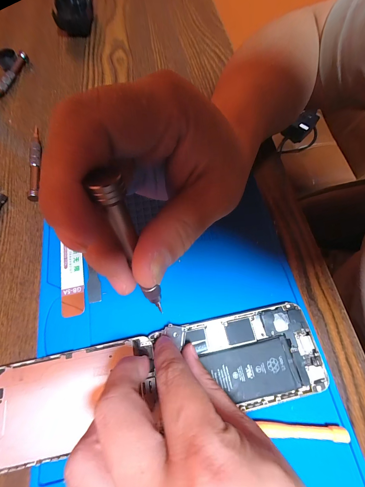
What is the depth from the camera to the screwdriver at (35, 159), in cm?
23.1
